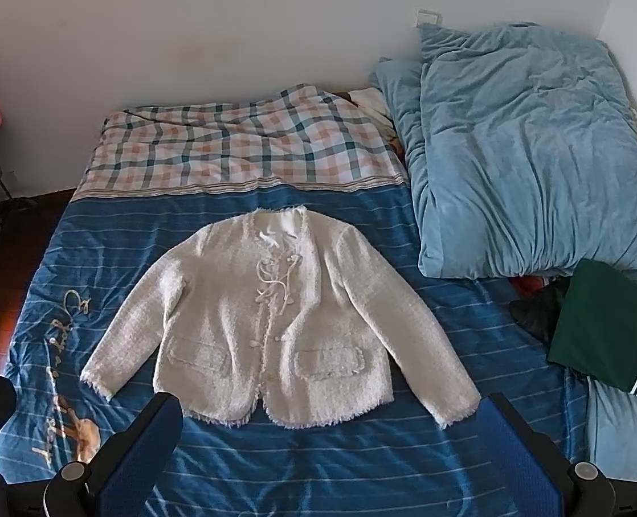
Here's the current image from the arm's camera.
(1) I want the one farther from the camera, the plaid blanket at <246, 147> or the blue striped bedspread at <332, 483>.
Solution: plaid blanket
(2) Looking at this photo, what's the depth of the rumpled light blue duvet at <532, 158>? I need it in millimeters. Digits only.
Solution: 784
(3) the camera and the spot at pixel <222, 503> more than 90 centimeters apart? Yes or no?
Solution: No.
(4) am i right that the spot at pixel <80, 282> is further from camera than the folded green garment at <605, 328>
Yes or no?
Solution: Yes.
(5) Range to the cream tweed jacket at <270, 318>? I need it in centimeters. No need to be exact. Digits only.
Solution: 77
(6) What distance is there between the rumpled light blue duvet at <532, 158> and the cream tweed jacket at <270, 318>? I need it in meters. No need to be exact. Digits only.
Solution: 0.79
